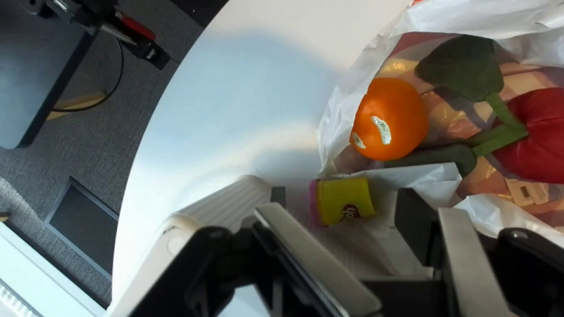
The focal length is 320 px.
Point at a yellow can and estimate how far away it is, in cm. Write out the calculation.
Location: (346, 203)
Edge pixels: (311, 205), (369, 191)
Apparent size = √((369 - 311)² + (205 - 191)²) = 60 px
Real size ≈ 5.5 cm
Depth = focal length · real size / apparent size = 320 · 5.5 / 60 = 29.3 cm
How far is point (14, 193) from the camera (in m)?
1.336
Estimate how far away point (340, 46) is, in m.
0.341
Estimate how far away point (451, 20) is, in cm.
27.0
